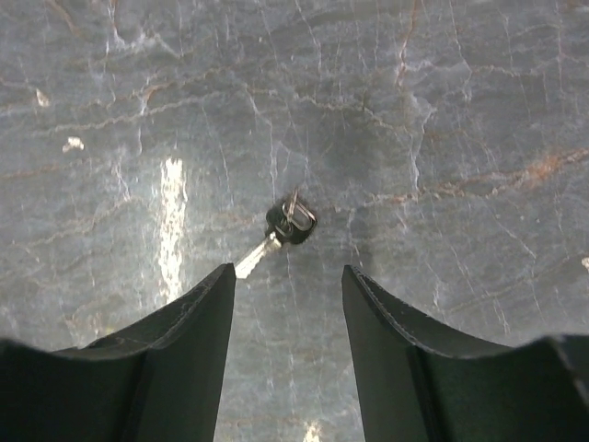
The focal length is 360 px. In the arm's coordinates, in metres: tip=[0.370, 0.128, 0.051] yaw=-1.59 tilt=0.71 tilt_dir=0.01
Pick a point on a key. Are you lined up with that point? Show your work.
Key: at (291, 220)
Going straight down, the gripper lands at: (291, 251)
Error right in the picture ≈ 0.001 m
Error up in the picture ≈ 0.016 m
Picture right, in the arm's axes = (cos(yaw), sin(yaw)) = (cos(-1.59), sin(-1.59)) = (-0.019, -1.000)
Picture up, in the arm's axes = (-sin(yaw), cos(yaw)) = (1.000, -0.019)
Move = error right × picture right + error up × picture up = 0.001 × (-0.019, -1.000) + 0.016 × (1.000, -0.019) = (0.016, -0.001) m
Goal = tip + move = (0.370, 0.128) + (0.016, -0.001) = (0.386, 0.127) m
Length of the move = √(0.016² + (-0.001)²) = 0.016 m
Lined up (within 0.02 m)? 0.016 < 0.02, so yes
